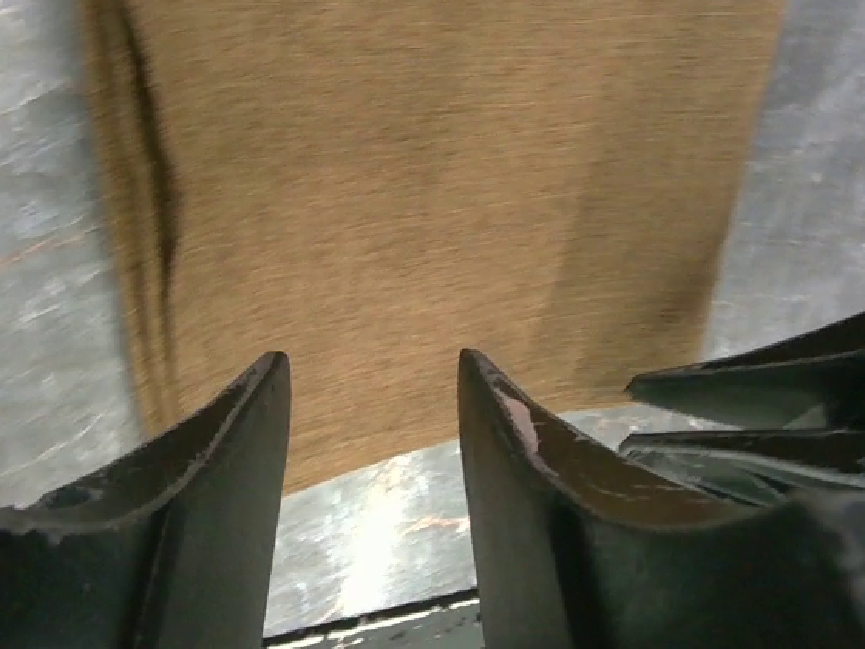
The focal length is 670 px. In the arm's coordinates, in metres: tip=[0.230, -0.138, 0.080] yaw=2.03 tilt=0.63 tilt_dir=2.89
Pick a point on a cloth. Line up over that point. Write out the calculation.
Cloth: pixel (425, 99)
Going straight down, the gripper lands at: (274, 256)
Error right in the image ≈ 0.051 m
Error up in the image ≈ 0.044 m
Image right, in the arm's axes = (cos(yaw), sin(yaw)) = (cos(2.03), sin(2.03)) = (-0.443, 0.896)
Image up, in the arm's axes = (-sin(yaw), cos(yaw)) = (-0.896, -0.443)
Move = error right · image right + error up · image up = 0.051 · (-0.443, 0.896) + 0.044 · (-0.896, -0.443) = (-0.062, 0.026) m
New position = tip + move = (0.230, -0.138) + (-0.062, 0.026) = (0.168, -0.112) m
Length of the move = √((-0.062)² + 0.026²) = 0.067 m
Lined up to begin with (within 0.02 m)? 0.067 ≥ 0.02, so no
